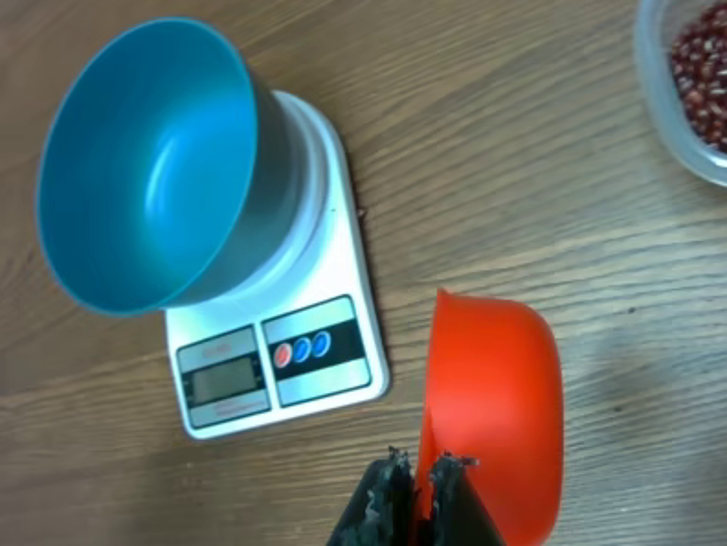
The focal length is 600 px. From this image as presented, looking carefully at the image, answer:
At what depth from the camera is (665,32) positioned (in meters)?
0.258

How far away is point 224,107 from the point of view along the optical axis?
0.392 meters

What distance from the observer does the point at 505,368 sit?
119 millimetres

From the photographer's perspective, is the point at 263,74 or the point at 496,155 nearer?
the point at 496,155

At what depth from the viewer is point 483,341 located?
124 millimetres

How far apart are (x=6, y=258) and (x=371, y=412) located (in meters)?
0.398

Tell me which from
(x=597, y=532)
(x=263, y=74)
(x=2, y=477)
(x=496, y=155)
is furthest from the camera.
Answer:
(x=2, y=477)

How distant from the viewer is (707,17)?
26.2 cm

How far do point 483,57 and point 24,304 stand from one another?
439 mm

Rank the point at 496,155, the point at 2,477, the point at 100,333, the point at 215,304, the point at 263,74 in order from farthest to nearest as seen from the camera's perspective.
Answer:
1. the point at 2,477
2. the point at 100,333
3. the point at 263,74
4. the point at 215,304
5. the point at 496,155

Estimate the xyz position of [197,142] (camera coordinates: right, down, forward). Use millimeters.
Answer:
(-108, -86, 407)

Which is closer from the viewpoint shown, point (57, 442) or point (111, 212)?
point (111, 212)

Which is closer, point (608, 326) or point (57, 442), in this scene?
point (608, 326)

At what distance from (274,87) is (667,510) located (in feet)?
1.211

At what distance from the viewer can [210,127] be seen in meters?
0.402

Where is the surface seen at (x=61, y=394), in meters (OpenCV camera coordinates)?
(-0.239, 0.097, 0.506)

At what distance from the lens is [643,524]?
0.277 m

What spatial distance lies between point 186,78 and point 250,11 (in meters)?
0.118

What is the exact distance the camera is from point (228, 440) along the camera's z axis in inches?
16.29

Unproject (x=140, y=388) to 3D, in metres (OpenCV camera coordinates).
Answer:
(-0.163, 0.086, 0.462)

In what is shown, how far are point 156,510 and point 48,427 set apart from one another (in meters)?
0.135

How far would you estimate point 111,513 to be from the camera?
45.7 cm

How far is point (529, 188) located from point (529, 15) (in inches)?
4.27
